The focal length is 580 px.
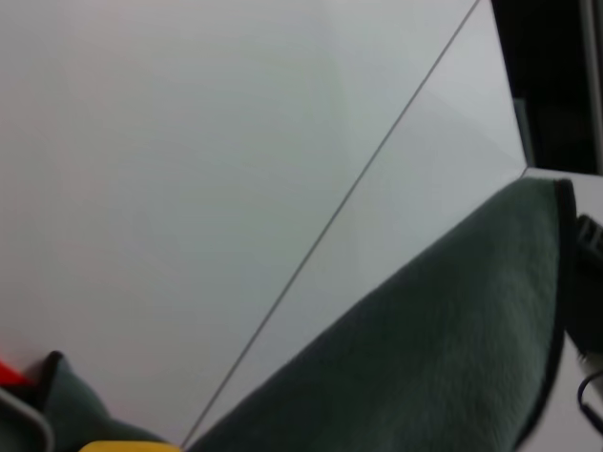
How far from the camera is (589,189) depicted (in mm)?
1035

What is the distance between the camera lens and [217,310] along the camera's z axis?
21.92 inches

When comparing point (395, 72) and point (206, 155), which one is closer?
point (206, 155)

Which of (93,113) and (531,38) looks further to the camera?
(531,38)

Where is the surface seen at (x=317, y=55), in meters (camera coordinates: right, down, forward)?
(0.016, -0.179, 0.612)

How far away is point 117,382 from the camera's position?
49.0 centimetres

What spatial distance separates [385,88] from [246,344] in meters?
0.353

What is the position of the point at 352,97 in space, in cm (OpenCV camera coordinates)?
(5.8, -14.7, 66.7)

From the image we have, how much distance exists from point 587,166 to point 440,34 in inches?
92.48

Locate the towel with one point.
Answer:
(426, 359)

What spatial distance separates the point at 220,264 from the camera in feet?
1.814

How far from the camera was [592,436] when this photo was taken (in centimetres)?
76.7

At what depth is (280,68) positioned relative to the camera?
1.888 feet

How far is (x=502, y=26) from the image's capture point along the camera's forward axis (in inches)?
98.33

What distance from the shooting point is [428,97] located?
0.795 metres

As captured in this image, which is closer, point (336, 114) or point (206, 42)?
point (206, 42)

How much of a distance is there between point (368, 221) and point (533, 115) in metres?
2.338

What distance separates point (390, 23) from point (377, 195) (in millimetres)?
208
